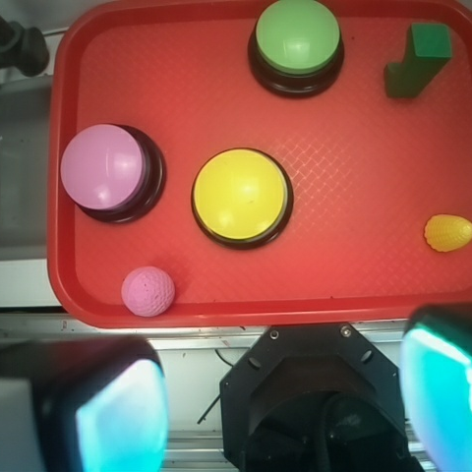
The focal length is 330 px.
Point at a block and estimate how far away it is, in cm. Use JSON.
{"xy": [418, 62], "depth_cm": 24.5}
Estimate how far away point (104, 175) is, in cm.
25.6
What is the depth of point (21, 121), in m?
0.29
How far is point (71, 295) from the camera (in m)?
0.27
